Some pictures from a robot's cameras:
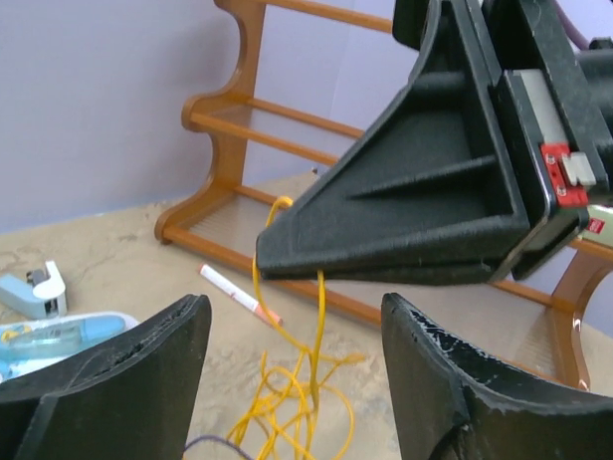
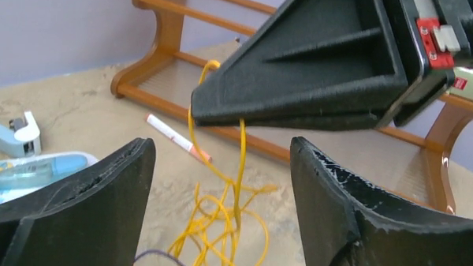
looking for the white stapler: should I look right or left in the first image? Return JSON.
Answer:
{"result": "left"}
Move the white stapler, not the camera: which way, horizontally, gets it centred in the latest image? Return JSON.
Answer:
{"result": "right"}
